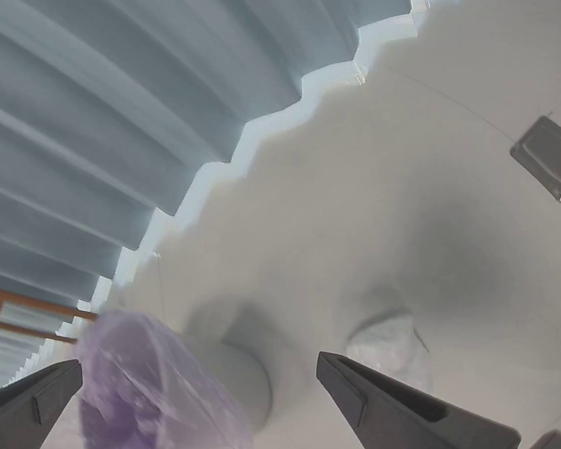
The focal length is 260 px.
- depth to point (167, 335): 253mm
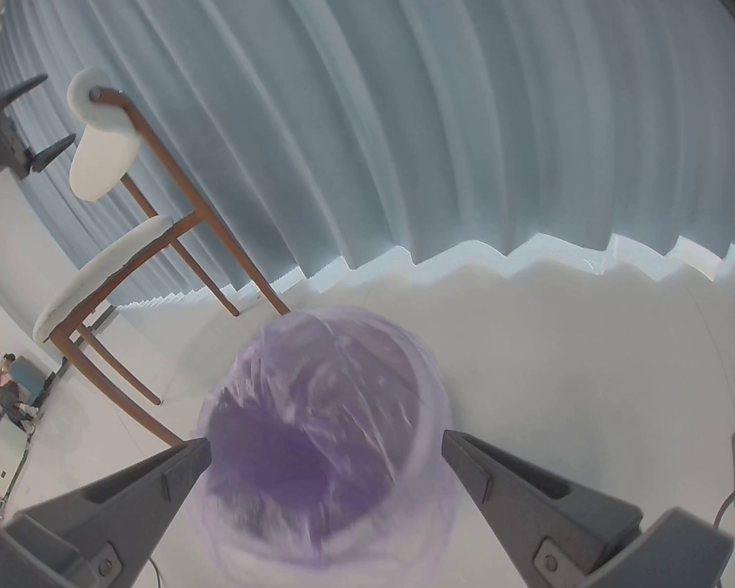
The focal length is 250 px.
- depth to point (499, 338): 450mm
